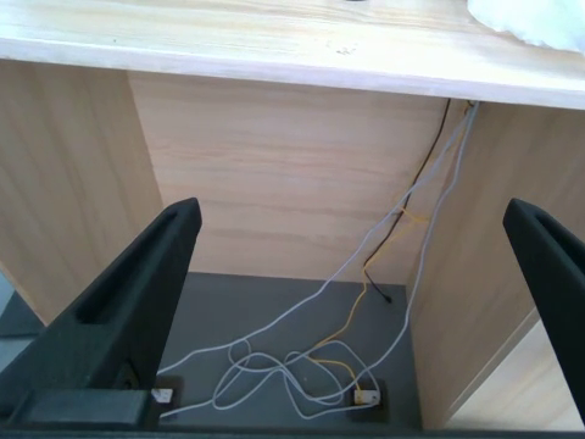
Question: camera-to-spot at (308, 239) minus camera-to-spot at (3, 137) (centimetres)?
Answer: Roughly 64.7 cm farther from the camera.

Question: camera-to-spot at (257, 88) minus camera-to-spot at (5, 192) (centimetres)?
Answer: Roughly 31.4 cm farther from the camera.

Question: camera-to-spot at (45, 215) minus camera-to-spot at (488, 83) (centimetres)?
Answer: Roughly 35.3 cm farther from the camera.

Question: Need depth of the spot at (479, 106) from the camera. In centimetres, please.
Answer: It's 80.8 cm away.

Question: The spot at (479, 106) and the spot at (5, 192): distance (centimetres)?
Answer: Close to 82.5 cm.

